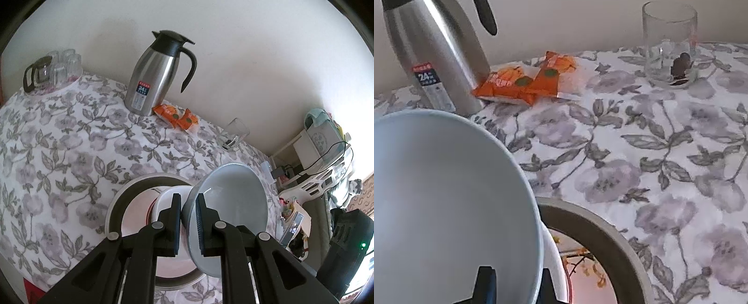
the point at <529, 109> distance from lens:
0.479 m.
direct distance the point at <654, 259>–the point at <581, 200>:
0.107 m.
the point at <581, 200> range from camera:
0.357 m.
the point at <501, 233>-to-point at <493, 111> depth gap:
0.376 m.
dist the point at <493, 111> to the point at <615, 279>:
0.342 m.
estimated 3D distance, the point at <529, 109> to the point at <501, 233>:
0.373 m.
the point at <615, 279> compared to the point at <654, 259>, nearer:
The point at <615, 279>.
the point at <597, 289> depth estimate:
0.238 m.
